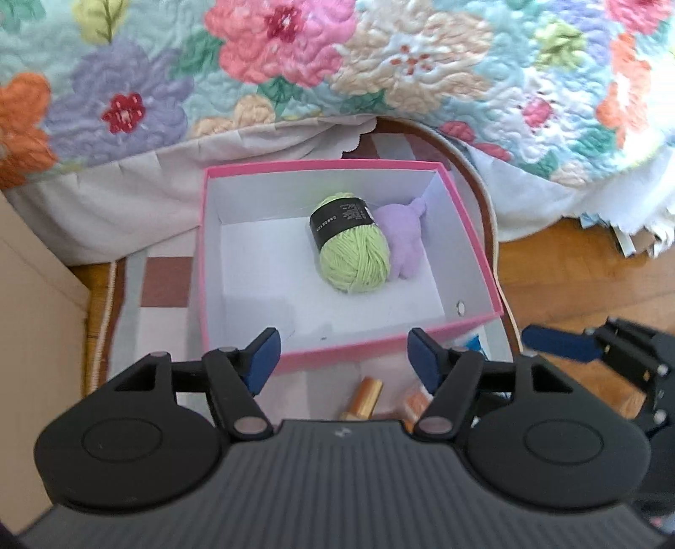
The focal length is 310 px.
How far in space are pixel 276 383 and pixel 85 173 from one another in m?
0.31

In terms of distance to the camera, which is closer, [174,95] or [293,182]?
[174,95]

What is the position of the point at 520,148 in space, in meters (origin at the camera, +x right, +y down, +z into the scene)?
(0.221, -0.140, 0.327)

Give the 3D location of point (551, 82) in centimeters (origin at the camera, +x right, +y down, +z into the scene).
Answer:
(22.3, -18.9, 23.9)

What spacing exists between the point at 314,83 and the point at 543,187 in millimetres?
335

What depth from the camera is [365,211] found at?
363 millimetres

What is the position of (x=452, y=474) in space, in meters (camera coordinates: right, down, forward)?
(0.021, 0.040, 0.046)

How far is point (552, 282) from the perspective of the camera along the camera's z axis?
48.1 cm

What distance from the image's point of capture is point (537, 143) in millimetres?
313

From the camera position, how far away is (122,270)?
13.22 inches

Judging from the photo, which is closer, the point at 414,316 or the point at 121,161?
the point at 121,161

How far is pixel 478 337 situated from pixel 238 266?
1.048 feet

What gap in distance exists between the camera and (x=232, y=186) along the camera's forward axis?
13.05 inches

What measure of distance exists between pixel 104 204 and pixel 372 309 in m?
0.35

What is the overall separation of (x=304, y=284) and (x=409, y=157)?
23.2 cm

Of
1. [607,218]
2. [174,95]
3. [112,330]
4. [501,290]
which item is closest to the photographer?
[174,95]

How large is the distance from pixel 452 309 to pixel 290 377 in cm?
21.3

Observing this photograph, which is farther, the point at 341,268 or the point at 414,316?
the point at 414,316

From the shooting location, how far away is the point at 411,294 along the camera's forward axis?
0.40m

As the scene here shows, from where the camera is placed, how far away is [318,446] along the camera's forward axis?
0.06 m

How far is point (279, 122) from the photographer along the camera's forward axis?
349mm

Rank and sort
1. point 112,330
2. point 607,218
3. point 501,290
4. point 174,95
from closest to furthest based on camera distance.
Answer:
point 174,95
point 112,330
point 501,290
point 607,218

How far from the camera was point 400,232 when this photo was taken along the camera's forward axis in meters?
0.39
